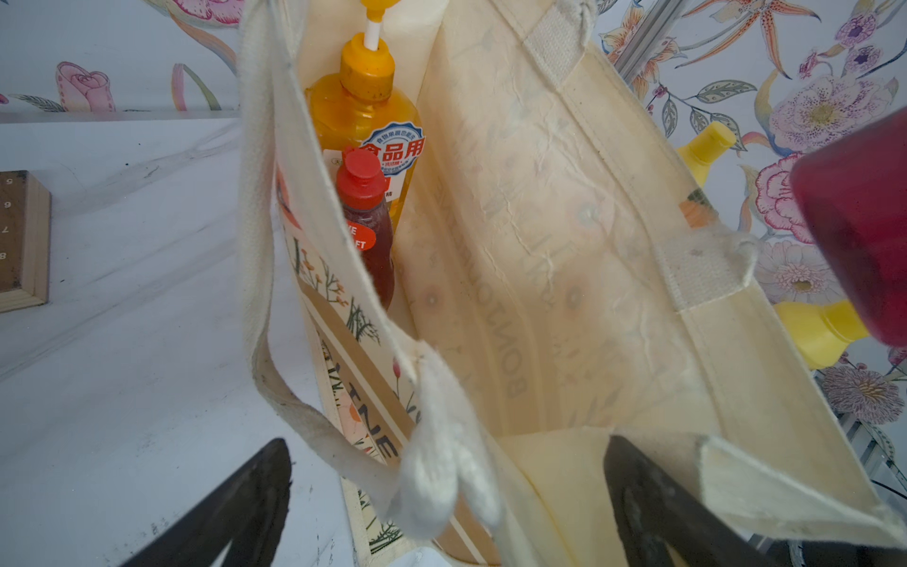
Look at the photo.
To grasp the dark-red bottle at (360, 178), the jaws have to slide left.
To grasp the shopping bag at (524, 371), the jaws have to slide right.
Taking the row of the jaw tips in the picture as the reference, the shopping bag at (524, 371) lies above it.
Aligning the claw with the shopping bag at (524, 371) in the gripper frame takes 5.6 cm right and 7.8 cm down.
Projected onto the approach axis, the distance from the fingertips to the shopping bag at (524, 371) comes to 11.9 cm.
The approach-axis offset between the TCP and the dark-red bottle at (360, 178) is 12.1 cm.
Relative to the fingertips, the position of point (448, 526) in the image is lower.
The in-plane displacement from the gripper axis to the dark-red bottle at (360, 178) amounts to 5.0 cm left and 5.3 cm up.
